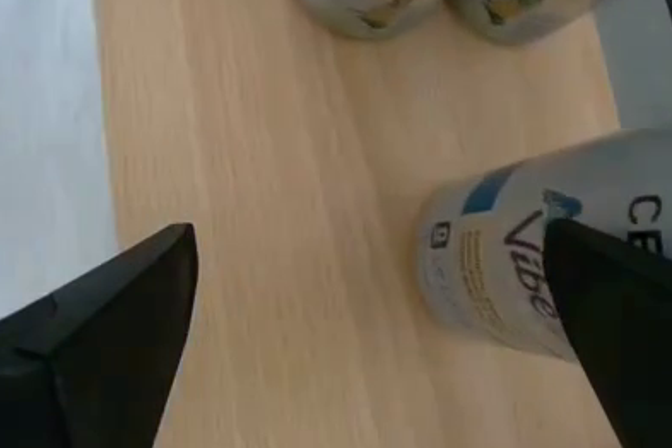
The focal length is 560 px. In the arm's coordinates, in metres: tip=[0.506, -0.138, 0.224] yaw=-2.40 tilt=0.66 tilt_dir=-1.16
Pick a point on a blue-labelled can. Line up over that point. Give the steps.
Blue-labelled can: pixel (525, 274)
Spot straight below the gripper: (294, 276)
Gap right in the image ≈ 0.041 m
Gap up in the image ≈ -0.002 m
Image right, in the arm's axes = (cos(yaw), sin(yaw)) = (cos(-2.40), sin(-2.40)) = (-0.737, -0.675)
Image up, in the arm's axes = (-sin(yaw), cos(yaw)) = (0.675, -0.737)
Move = gap right × image right + gap up × image up = 0.041 × (-0.737, -0.675) + (-0.002) × (0.675, -0.737) = (-0.032, -0.026) m
New position = tip + move = (0.506, -0.138) + (-0.032, -0.026) = (0.474, -0.164) m
Length of the move = √((-0.032)² + (-0.026)²) = 0.041 m
Already lined up (within 0.02 m)? 0.041 ≥ 0.02, so no
